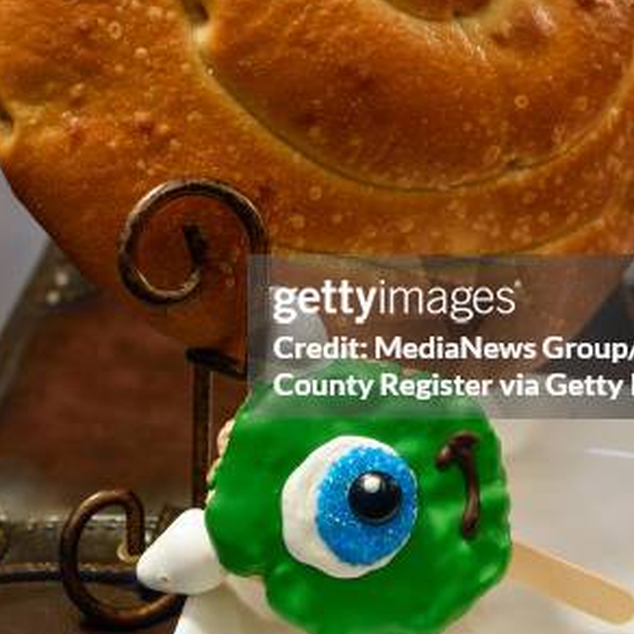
From the lens, the wooden popsicle stick is about 604 mm away.
The direct distance between the wrought iron display stand @ 257,296 and the wooden popsicle stick @ 572,585 works out to 129 mm.
From the viewpoint of this photo, the wrought iron display stand @ 257,296 is 587 mm away.
